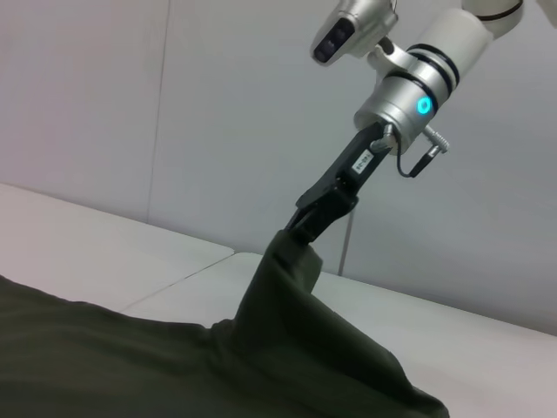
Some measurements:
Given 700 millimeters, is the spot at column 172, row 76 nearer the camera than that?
Nope
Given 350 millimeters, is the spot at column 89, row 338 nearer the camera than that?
Nope
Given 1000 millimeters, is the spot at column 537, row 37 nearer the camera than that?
Yep
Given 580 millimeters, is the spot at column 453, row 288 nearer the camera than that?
Nope
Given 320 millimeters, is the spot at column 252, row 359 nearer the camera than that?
Nope
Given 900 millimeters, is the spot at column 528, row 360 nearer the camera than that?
Yep
